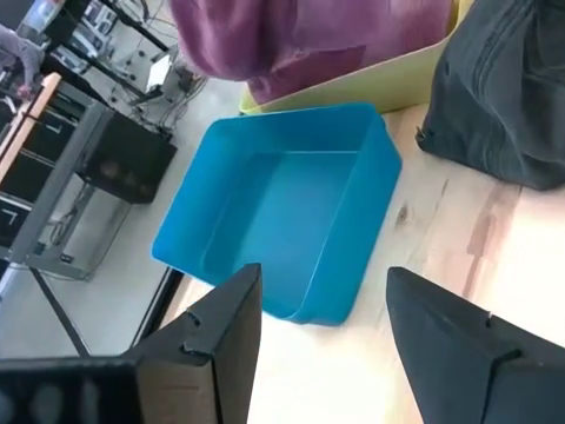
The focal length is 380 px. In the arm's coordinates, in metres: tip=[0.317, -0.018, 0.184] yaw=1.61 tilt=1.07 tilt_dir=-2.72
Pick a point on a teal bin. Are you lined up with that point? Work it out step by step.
Teal bin: pixel (281, 201)
Where the gripper would land if lowered vertically: (477, 384)
Error right in the picture ~ -0.153 m
Error up in the picture ~ 0.203 m
Picture right, in the arm's axes = (cos(yaw), sin(yaw)) = (cos(1.61), sin(1.61)) = (-0.039, 0.999)
Picture up, in the arm's axes = (-sin(yaw), cos(yaw)) = (-0.999, -0.039)
Move = error right * picture right + error up * picture up = -0.153 * (-0.039, 0.999) + 0.203 * (-0.999, -0.039) = (-0.197, -0.161) m
Goal = tip + move = (0.317, -0.018) + (-0.197, -0.161) = (0.120, -0.179) m
Length of the move = sqrt((-0.197)**2 + (-0.161)**2) = 0.254 m
Lined up (within 0.02 m)? 0.254 >= 0.02, so no
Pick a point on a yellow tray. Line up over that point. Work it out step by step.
Yellow tray: pixel (391, 84)
Where the gripper would land if lowered vertically: (477, 384)
Error right in the picture ~ 0.001 m
Error up in the picture ~ 0.233 m
Picture right, in the arm's axes = (cos(yaw), sin(yaw)) = (cos(1.61), sin(1.61)) = (-0.039, 0.999)
Picture up, in the arm's axes = (-sin(yaw), cos(yaw)) = (-0.999, -0.039)
Move = error right * picture right + error up * picture up = 0.001 * (-0.039, 0.999) + 0.233 * (-0.999, -0.039) = (-0.233, -0.008) m
Goal = tip + move = (0.317, -0.018) + (-0.233, -0.008) = (0.084, -0.026) m
Length of the move = sqrt((-0.233)**2 + (-0.008)**2) = 0.233 m
Lined up before moving (within 0.02 m)? 0.233 >= 0.02, so no
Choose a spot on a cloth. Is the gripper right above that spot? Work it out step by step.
Cloth: pixel (547, 107)
Where the gripper would land if lowered vertically: (477, 384)
Error right in the picture ~ 0.087 m
Error up in the picture ~ 0.125 m
Picture right, in the arm's axes = (cos(yaw), sin(yaw)) = (cos(1.61), sin(1.61)) = (-0.039, 0.999)
Picture up, in the arm's axes = (-sin(yaw), cos(yaw)) = (-0.999, -0.039)
Move = error right * picture right + error up * picture up = 0.087 * (-0.039, 0.999) + 0.125 * (-0.999, -0.039) = (-0.128, 0.082) m
Goal = tip + move = (0.317, -0.018) + (-0.128, 0.082) = (0.189, 0.064) m
Length of the move = sqrt((-0.128)**2 + 0.082**2) = 0.152 m
Lined up (within 0.02 m)? 0.152 >= 0.02, so no
